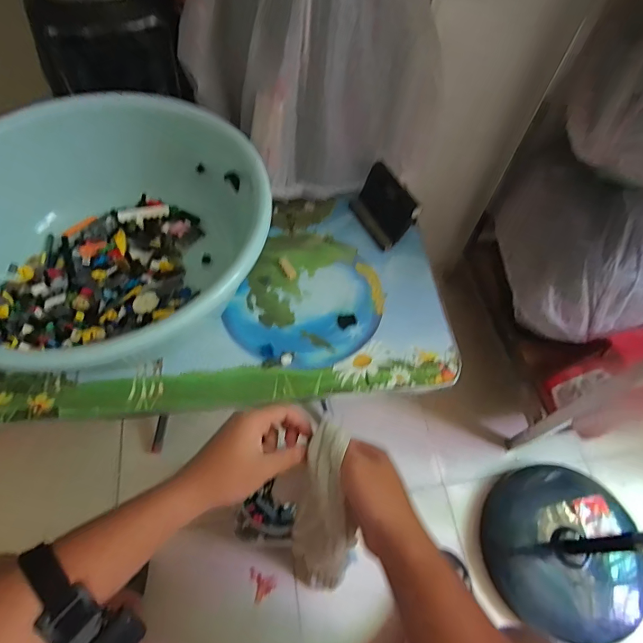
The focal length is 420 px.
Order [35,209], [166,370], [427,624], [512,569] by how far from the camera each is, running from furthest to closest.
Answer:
[512,569] → [35,209] → [166,370] → [427,624]

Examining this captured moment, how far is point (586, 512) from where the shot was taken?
2.929ft

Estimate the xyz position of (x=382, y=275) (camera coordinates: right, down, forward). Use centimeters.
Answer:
(8.3, -6.2, 57.1)

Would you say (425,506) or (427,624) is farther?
(425,506)

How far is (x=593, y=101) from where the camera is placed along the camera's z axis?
0.682m

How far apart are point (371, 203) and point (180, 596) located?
0.785 meters

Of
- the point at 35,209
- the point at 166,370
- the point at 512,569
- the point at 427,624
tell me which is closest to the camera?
the point at 427,624

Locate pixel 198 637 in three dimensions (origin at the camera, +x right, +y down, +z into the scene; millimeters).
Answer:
(-224, 575, 772)

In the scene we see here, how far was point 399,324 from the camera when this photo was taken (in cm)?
53.4

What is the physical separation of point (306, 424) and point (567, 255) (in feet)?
1.872

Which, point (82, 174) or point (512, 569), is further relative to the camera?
point (512, 569)

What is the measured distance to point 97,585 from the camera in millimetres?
332

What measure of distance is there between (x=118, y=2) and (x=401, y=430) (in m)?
0.910

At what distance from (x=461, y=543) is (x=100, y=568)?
2.456ft

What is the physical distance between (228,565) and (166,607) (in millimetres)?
126

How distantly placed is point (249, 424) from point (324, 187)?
0.343 m

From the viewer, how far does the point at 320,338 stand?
515 millimetres

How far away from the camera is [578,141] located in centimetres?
70.6

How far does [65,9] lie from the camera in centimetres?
50.3

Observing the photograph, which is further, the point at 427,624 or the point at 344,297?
the point at 344,297

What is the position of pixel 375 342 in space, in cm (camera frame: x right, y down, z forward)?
(6.7, 2.6, 51.8)

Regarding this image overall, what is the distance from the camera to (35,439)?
925mm

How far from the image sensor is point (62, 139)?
53.1cm
